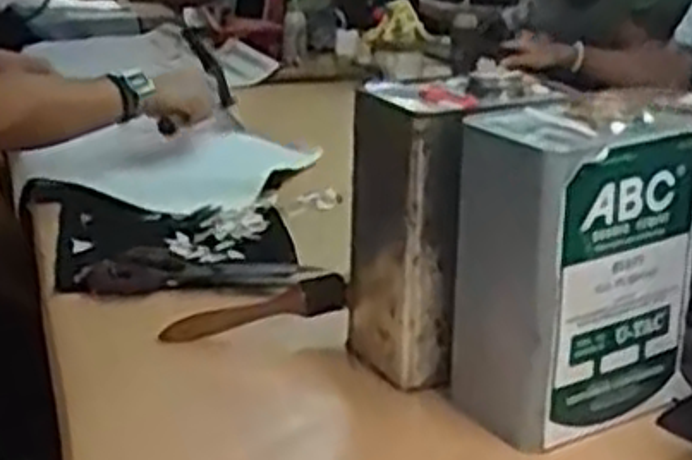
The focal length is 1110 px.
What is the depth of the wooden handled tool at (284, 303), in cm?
98.6
